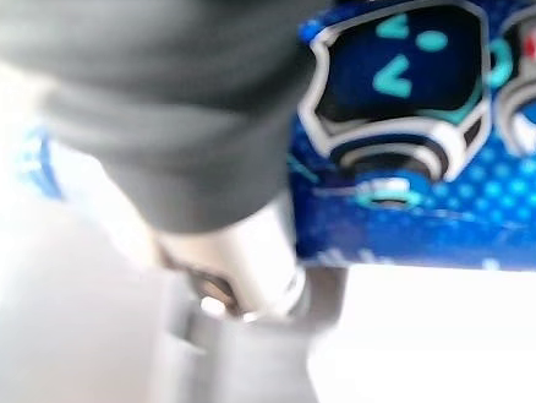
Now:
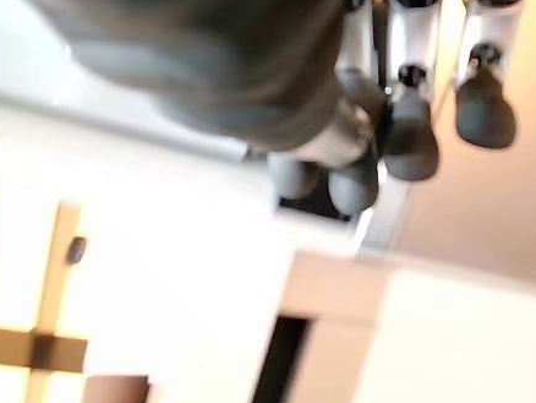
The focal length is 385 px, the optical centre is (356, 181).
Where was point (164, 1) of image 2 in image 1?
on the gripper
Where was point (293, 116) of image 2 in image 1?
on the gripper
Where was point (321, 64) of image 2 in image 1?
on the gripper
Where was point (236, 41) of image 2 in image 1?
on the gripper
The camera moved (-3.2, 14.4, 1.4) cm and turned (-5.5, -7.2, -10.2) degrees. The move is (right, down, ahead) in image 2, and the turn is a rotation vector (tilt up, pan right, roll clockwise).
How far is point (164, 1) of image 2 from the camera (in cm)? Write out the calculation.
In image 1: it moves with the camera, so can't triangulate
Estimated depth: about 3.9 cm
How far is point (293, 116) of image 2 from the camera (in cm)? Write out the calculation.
In image 1: it moves with the camera, so can't triangulate
Estimated depth: about 7.3 cm
